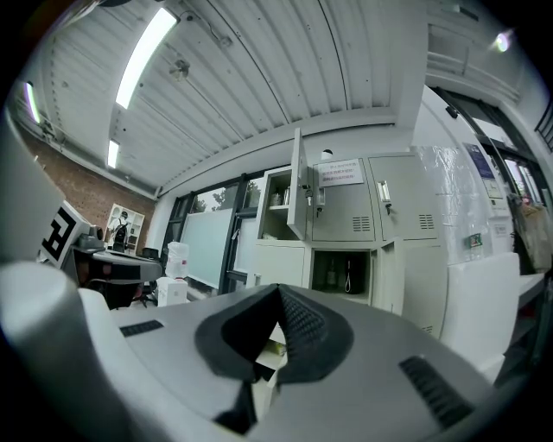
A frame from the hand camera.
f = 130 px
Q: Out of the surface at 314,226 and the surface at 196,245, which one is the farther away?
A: surface at 196,245
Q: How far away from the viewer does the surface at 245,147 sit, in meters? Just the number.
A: 1.71
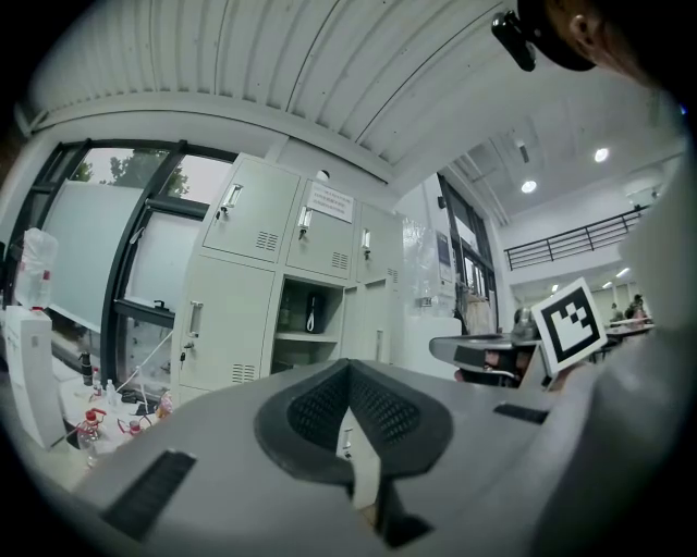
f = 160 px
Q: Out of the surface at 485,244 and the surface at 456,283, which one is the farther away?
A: surface at 485,244
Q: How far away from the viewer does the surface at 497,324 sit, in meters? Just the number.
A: 3.67
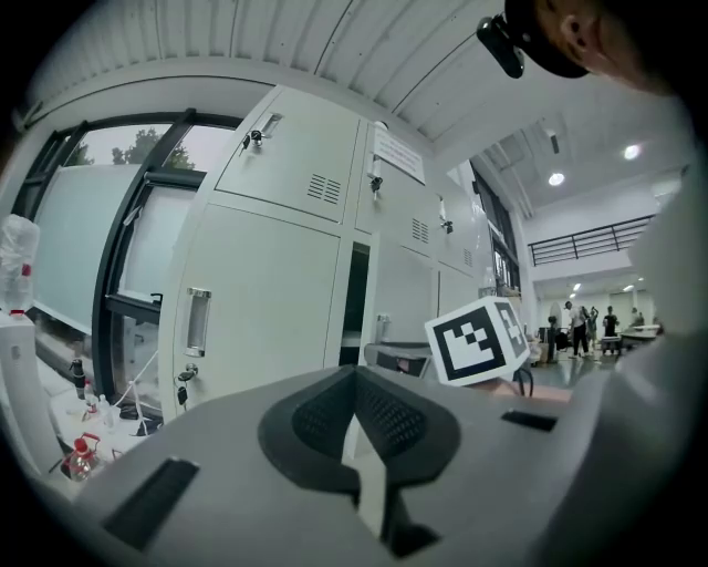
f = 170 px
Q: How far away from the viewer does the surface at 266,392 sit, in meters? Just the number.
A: 0.07
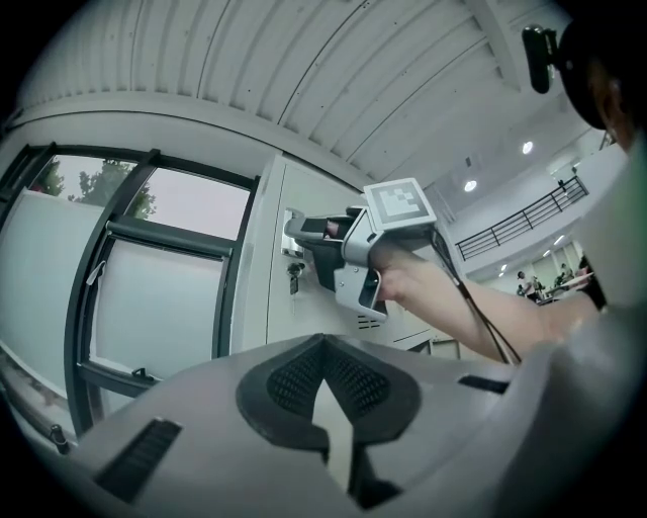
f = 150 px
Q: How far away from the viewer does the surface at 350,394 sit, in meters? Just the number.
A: 0.07
